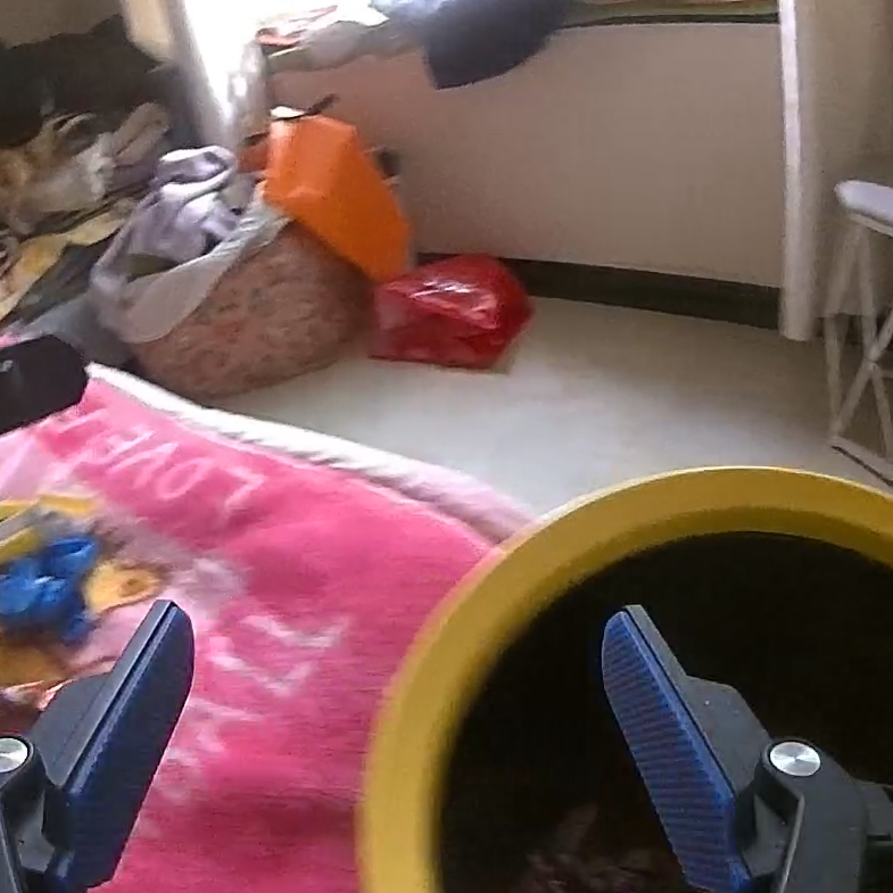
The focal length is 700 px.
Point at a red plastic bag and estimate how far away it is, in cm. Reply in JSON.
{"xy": [457, 309], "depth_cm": 149.2}
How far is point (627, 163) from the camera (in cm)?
133.1
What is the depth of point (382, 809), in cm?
18.5
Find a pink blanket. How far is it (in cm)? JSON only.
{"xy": [305, 577], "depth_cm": 34.7}
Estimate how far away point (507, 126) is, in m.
1.445
